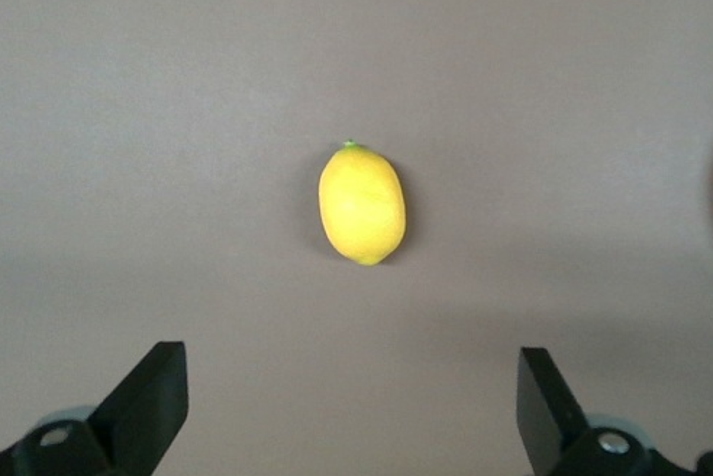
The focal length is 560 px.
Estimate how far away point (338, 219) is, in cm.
39.7
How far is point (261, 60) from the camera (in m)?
0.46
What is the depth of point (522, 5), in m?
0.46
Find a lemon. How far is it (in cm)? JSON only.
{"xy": [363, 212], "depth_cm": 39.4}
